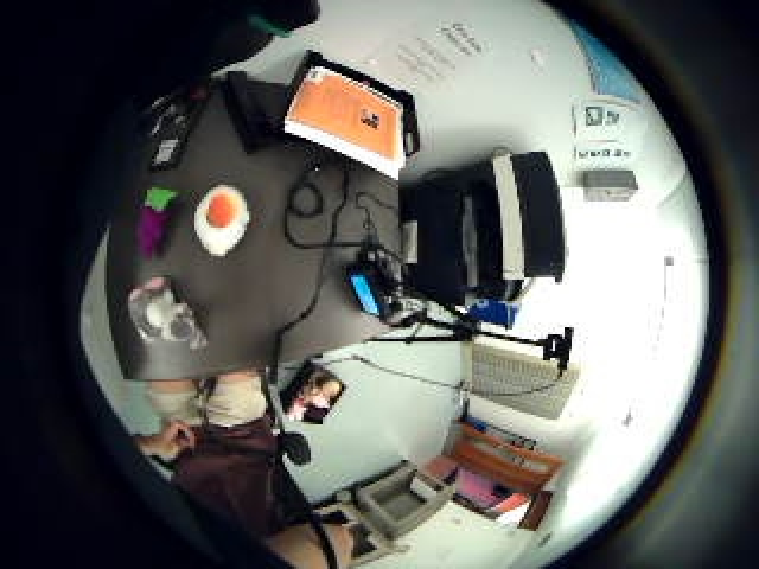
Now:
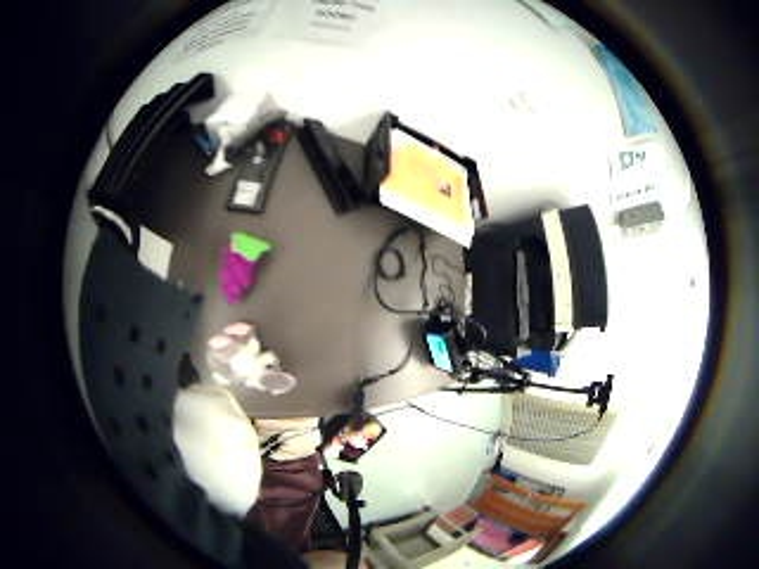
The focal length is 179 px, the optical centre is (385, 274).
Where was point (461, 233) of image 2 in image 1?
[386, 165]
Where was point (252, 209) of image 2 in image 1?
[168, 164]
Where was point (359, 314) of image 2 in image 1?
[271, 256]
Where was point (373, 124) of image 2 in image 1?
[296, 65]
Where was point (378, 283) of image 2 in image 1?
[288, 220]
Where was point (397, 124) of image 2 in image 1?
[320, 61]
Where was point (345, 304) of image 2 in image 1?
[255, 246]
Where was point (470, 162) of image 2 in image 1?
[406, 95]
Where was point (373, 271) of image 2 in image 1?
[284, 208]
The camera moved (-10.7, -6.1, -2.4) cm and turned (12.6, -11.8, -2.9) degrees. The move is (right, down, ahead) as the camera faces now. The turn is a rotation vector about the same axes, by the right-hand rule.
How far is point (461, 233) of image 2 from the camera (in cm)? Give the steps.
In image 1: (386, 165)
Lens distortion: too large to triangulate
Estimated depth ≈ 46.5 cm
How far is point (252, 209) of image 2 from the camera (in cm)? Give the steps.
In image 1: (168, 164)
Lens distortion: too large to triangulate
Estimated depth ≈ 30.8 cm
